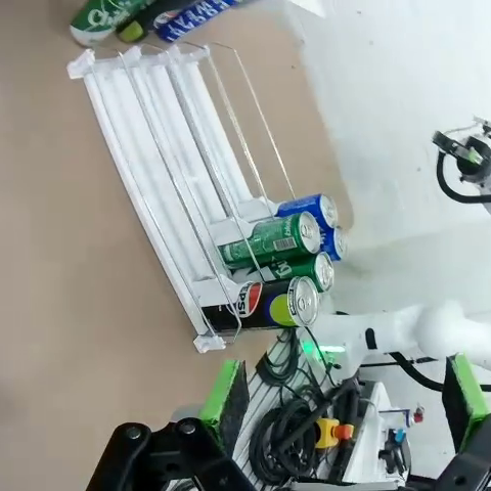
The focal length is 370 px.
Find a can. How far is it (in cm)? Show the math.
Pixel: (319, 205)
Edges: (289, 201), (337, 217)
Size in the image = √((337 - 289)² + (217 - 201)²) = 51 px
Physical size ≈ 7.0 cm
Distance from the camera = focal length × physical size / size in the image = 370 × 7.0 / 51 = 50.8 cm
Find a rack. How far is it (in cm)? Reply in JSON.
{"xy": [194, 204], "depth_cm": 47.1}
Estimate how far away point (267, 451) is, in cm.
70.1
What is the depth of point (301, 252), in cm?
43.7
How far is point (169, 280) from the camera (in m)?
0.423
